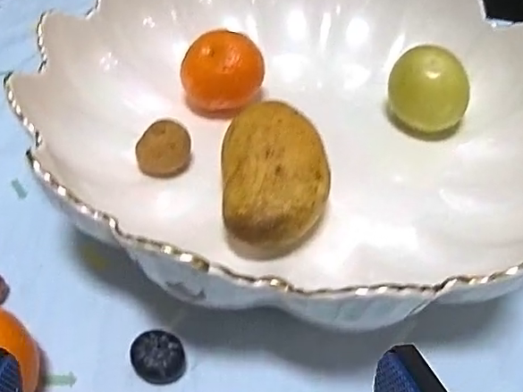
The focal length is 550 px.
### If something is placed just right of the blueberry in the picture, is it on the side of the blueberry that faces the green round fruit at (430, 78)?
yes

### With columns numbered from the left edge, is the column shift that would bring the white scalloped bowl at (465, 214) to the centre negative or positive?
negative

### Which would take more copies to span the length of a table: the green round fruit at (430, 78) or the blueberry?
the blueberry

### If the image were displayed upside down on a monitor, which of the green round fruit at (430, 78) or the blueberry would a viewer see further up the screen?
the blueberry

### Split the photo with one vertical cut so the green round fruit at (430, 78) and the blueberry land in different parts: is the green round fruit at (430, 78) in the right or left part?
right

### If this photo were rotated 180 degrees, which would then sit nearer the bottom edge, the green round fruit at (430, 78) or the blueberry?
the green round fruit

